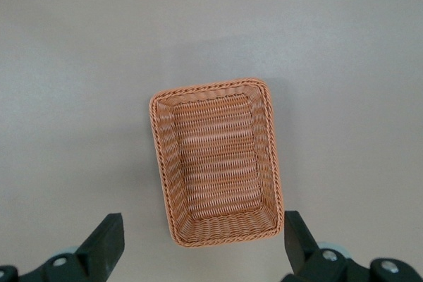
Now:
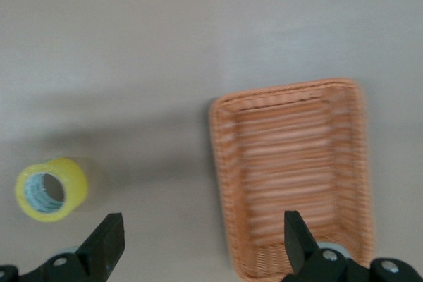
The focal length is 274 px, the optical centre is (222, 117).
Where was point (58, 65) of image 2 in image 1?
[26, 65]
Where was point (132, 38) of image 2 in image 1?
[89, 43]
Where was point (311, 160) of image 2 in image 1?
[238, 146]
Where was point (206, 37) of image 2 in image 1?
[150, 44]
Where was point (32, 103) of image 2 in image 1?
[4, 97]
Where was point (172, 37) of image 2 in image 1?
[122, 43]
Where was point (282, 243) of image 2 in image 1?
[215, 216]
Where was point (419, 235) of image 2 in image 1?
[328, 209]
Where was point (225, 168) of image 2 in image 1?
[164, 151]
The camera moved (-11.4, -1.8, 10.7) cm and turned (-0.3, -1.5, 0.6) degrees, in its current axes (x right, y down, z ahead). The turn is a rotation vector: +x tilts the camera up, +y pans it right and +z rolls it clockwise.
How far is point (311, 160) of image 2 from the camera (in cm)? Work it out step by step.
Same point in image 1: (238, 146)
Lens distortion: small
Without the rotation = (238, 146) rotated by (0.3, 1.5, -0.6) degrees = (245, 144)
Parallax in x = 245 − 311 = -66 px
Pixels from centre = 245 − 222 = 23 px
Depth = (focal length × move right − pixels from centre × move ahead) ÷ parallax = (274 × (-11.4) − 23 × 10.7) ÷ (-66) = (-3123.6 − 246.1) ÷ (-66) = -3369.7 ÷ (-66) = 51.1 cm
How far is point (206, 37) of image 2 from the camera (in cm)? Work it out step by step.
Same point in image 1: (150, 44)
Lens distortion: small
Without the rotation = (150, 44) rotated by (0.3, 1.5, -0.6) degrees = (157, 44)
Parallax in x = 157 − 206 = -49 px
Pixels from centre = 157 − 222 = -65 px
Depth = (focal length × move right − pixels from centre × move ahead) ÷ parallax = (274 × (-11.4) − (-65) × 10.7) ÷ (-49) = (-3123.6 − (-695.5)) ÷ (-49) = -2428.1 ÷ (-49) = 49.6 cm
